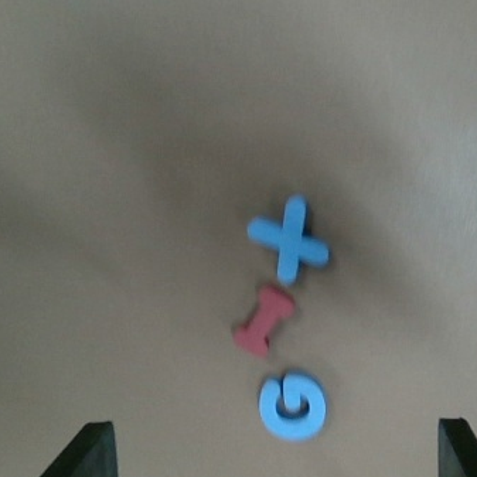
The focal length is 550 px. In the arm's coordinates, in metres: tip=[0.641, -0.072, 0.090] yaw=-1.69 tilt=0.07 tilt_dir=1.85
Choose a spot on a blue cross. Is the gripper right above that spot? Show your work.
Blue cross: pixel (297, 248)
Where the gripper would land: (302, 330)
Gap right in the picture ~ -0.001 m
Gap up in the picture ~ 0.040 m
Picture right, in the arm's axes = (cos(yaw), sin(yaw)) = (cos(-1.69), sin(-1.69)) = (-0.119, -0.993)
Picture up, in the arm's axes = (-sin(yaw), cos(yaw)) = (0.993, -0.119)
Move = gap right * picture right + gap up * picture up = -0.001 * (-0.119, -0.993) + 0.040 * (0.993, -0.119) = (0.040, -0.004) m
New position = tip + move = (0.641, -0.072) + (0.040, -0.004) = (0.681, -0.076) m
Length of the move = sqrt(0.040**2 + (-0.004)**2) = 0.040 m
Lined up (within 0.02 m)? 0.040 >= 0.02, so no
